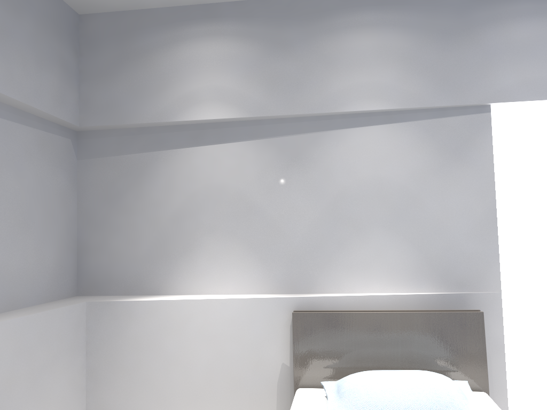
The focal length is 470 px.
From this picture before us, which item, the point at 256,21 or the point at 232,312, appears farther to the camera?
the point at 256,21

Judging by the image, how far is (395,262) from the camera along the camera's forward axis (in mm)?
2827

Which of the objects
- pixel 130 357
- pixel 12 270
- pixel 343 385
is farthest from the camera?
pixel 130 357

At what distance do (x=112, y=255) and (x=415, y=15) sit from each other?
2.42 meters

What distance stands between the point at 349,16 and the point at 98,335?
244 centimetres

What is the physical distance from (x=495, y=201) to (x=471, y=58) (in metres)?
0.86

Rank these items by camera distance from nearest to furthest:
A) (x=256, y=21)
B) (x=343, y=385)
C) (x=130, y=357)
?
(x=343, y=385), (x=130, y=357), (x=256, y=21)

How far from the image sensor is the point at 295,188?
2946mm

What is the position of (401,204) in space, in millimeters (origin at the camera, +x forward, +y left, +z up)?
(2844, -771, 2)

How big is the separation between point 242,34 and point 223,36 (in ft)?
0.42

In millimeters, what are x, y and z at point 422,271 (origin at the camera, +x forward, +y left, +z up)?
(2801, -880, -396)

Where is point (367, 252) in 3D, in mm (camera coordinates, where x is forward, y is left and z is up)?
(2857, -565, -285)

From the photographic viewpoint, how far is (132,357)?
9.12 feet

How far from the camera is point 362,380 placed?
221 centimetres

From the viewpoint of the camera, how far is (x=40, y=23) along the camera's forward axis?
269cm

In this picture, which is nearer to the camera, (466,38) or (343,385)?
(343,385)

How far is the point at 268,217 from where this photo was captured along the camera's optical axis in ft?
9.71

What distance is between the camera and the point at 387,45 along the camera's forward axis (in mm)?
2868

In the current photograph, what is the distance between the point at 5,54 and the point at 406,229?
2.37m

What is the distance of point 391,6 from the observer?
288 cm

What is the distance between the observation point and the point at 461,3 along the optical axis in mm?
2831

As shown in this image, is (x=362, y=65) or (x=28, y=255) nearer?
(x=28, y=255)

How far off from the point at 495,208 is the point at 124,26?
2570mm
